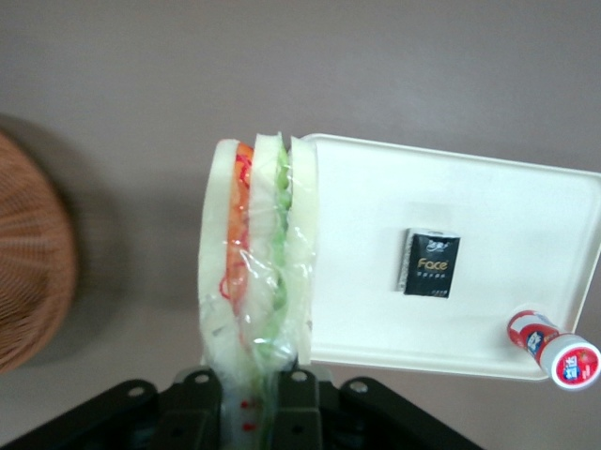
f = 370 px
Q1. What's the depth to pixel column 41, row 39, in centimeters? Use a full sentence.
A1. Seen from the camera, pixel column 41, row 39 lies at a depth of 36.4 cm.

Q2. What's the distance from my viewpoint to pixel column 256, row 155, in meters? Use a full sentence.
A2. The depth of pixel column 256, row 155 is 0.159 m.

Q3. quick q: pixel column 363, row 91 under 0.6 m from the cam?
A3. yes

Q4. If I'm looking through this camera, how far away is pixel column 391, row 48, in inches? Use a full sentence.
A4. Pixel column 391, row 48 lies at roughly 14.8 in from the camera.

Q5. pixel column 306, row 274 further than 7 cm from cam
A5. yes

